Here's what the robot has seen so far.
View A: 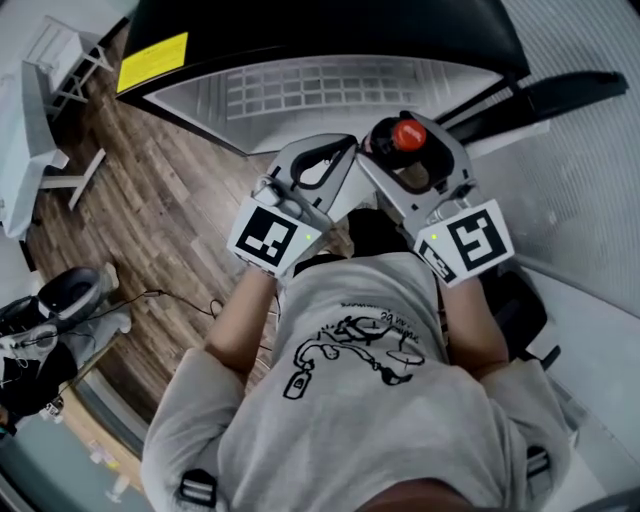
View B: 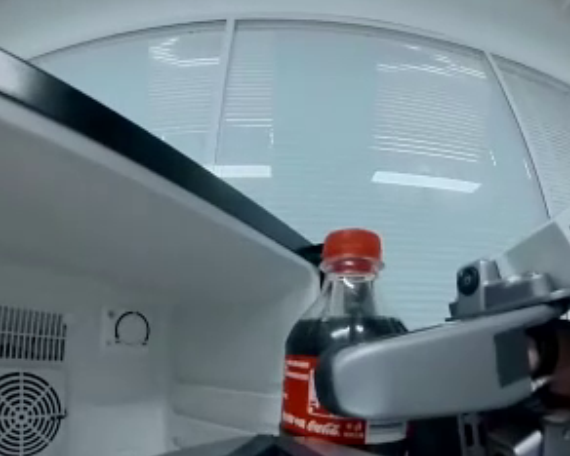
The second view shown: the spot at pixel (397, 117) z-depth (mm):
912
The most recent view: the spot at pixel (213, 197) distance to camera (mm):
172
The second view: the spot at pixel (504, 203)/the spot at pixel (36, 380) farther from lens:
spot at pixel (504, 203)
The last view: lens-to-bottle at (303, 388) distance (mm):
100
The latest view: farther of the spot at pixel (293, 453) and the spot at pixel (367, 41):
spot at pixel (367, 41)
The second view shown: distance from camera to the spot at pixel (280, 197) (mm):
765
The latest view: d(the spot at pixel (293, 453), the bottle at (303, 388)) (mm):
25
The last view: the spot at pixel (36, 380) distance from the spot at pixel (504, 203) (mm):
1113
